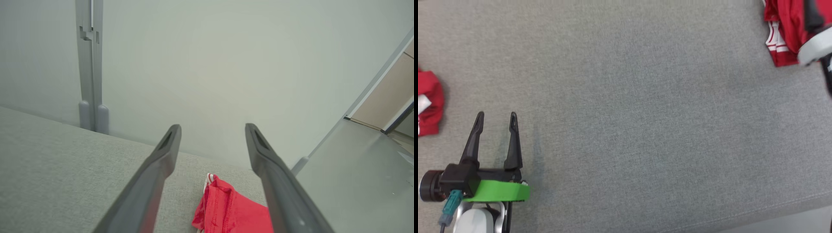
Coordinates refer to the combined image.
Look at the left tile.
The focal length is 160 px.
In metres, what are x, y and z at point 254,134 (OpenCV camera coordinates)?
(0.028, 0.011, 0.095)

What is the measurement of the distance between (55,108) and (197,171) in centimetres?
65.2

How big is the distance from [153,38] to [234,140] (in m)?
0.51

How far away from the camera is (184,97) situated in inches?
23.87

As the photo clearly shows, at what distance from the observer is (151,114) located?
63.8cm

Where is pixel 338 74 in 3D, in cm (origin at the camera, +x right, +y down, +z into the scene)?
(48.4, -15.4, 58.3)

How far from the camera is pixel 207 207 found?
22.8 cm

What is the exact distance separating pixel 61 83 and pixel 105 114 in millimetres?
180

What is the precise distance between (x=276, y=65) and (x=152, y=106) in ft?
1.58

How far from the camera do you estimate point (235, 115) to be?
0.66m

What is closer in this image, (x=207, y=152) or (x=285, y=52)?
(x=285, y=52)

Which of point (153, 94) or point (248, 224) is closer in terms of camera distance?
point (248, 224)

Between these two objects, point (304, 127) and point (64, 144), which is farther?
point (304, 127)

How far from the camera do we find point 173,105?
24.44 inches

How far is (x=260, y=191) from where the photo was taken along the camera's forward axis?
0.36 m

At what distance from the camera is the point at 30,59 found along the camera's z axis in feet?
1.66

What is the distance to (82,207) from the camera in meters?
0.21

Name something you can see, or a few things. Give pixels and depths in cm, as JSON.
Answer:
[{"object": "red garment", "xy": [233, 210], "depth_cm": 24.5}]
